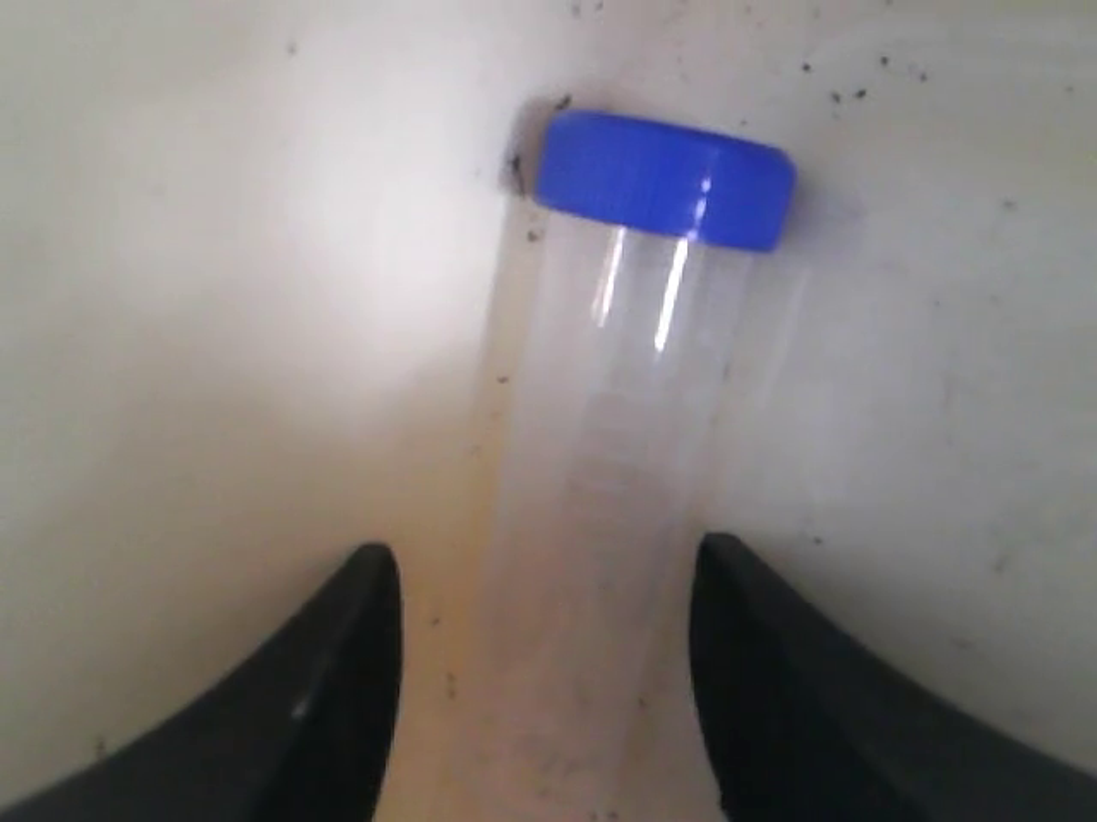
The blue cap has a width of 0.5 inches.
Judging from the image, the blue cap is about 1.3 inches long.
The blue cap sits 4.1 inches from the camera.
